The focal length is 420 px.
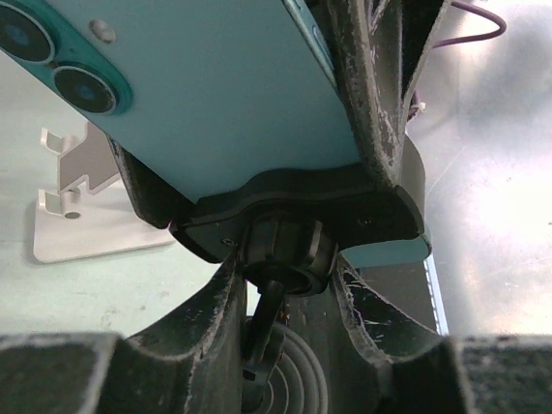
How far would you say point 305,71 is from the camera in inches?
3.56

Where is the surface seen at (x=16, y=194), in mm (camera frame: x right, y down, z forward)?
(-214, -10, 353)

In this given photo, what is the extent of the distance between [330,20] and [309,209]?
0.049 m

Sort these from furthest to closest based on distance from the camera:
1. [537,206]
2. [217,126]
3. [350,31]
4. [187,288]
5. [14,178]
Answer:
[537,206]
[14,178]
[187,288]
[217,126]
[350,31]

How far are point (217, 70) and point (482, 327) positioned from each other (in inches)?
12.57

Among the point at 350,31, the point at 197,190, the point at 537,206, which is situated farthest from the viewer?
the point at 537,206

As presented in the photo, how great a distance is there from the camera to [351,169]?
0.111 m

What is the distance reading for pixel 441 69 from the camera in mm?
502

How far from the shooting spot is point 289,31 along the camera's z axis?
8.3cm

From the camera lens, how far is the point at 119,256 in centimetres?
33.2

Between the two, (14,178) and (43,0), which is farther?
(14,178)

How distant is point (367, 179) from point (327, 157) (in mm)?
14

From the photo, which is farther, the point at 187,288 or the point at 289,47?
the point at 187,288

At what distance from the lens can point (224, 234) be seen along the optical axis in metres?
0.138

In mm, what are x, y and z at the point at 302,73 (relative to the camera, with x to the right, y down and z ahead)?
(6, -29, 91)

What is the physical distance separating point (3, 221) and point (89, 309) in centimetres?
10.6

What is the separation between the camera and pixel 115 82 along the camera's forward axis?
0.099 meters

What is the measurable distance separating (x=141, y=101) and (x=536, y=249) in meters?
0.388

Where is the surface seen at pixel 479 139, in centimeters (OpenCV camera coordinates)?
(22.4, -7.4, 44.2)

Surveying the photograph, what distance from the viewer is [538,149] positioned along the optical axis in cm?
44.4

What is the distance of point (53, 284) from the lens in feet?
1.033

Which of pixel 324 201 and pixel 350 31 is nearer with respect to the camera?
pixel 350 31

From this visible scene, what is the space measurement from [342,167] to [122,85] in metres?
0.059
